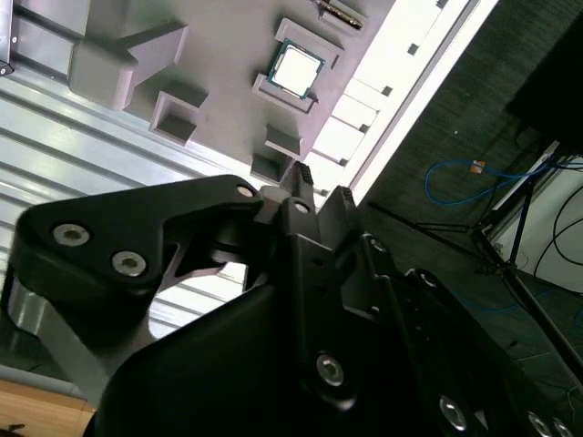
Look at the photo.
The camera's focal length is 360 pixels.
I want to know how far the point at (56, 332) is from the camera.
67 mm.
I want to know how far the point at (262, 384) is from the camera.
64 mm.
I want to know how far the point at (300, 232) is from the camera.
107 mm.
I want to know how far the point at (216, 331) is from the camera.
69 mm.
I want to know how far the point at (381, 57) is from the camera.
315 mm.
